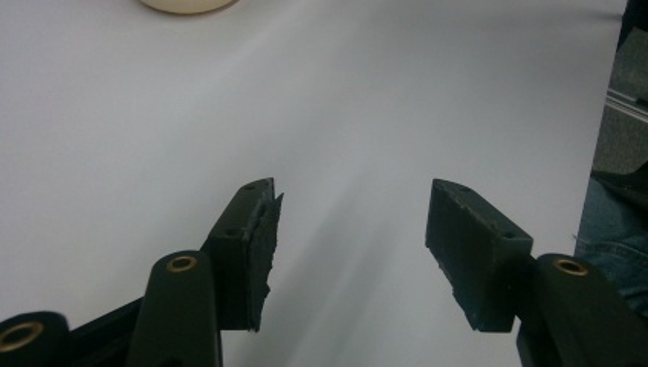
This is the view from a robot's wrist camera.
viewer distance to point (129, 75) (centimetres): 23
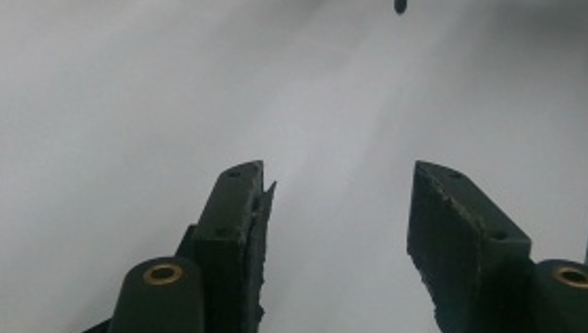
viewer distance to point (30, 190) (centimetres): 18
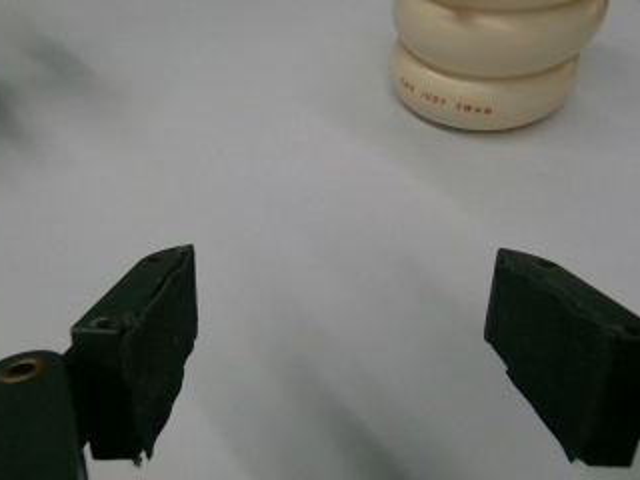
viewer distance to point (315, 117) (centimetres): 26
